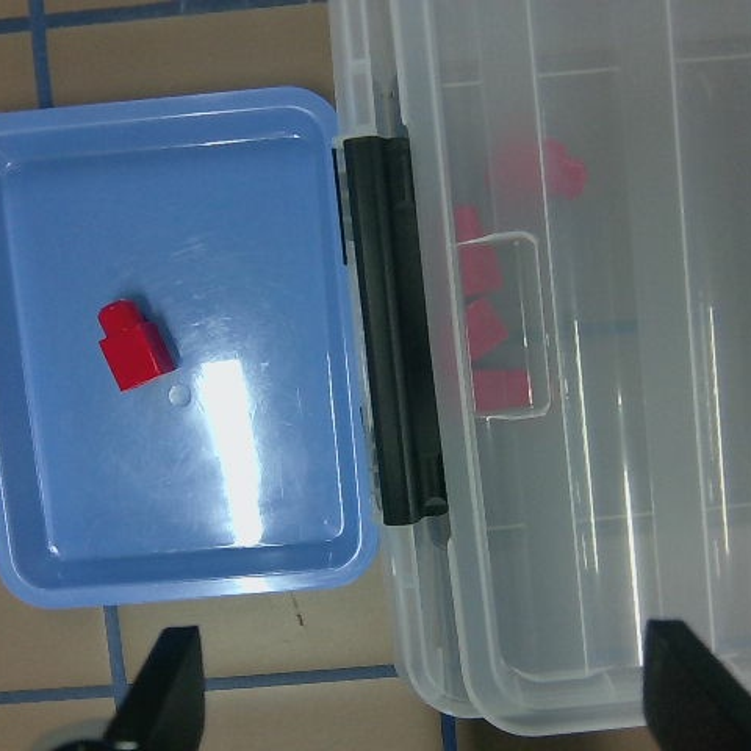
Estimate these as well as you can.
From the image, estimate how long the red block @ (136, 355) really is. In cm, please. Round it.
6
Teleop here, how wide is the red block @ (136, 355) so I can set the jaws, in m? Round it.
0.04
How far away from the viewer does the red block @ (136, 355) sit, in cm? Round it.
48
